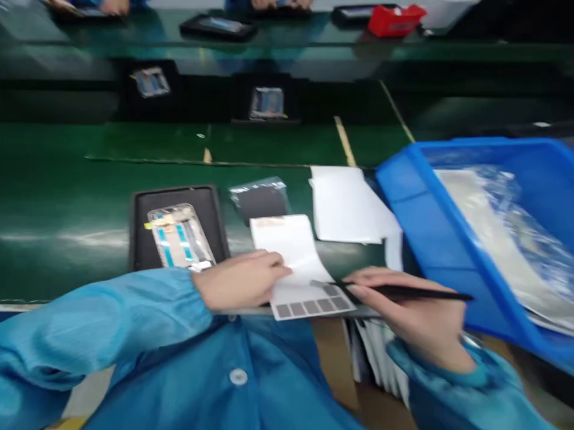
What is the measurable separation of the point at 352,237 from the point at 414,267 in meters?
0.115

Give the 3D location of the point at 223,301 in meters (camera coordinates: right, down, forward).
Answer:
(-0.070, 0.128, 0.203)

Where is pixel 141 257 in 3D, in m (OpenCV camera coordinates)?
(-0.225, 0.092, 0.248)

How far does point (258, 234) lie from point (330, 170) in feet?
0.752

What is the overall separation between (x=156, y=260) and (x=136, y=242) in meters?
0.050

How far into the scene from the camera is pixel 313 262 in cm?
34.7

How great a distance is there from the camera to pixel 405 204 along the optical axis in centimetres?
41.2

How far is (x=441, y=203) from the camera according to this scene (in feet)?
1.163

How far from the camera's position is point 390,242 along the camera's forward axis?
0.409 metres

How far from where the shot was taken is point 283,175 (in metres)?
0.393

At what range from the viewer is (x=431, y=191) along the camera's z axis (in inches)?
14.33

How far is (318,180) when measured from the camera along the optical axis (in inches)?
15.98

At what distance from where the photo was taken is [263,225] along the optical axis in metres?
0.331

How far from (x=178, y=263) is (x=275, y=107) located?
0.496 metres

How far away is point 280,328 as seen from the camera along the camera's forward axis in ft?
1.390

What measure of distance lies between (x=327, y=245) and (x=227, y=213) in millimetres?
189

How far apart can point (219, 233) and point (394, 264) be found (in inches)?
11.74

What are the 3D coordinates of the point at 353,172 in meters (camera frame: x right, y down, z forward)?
(0.121, -0.112, 0.437)
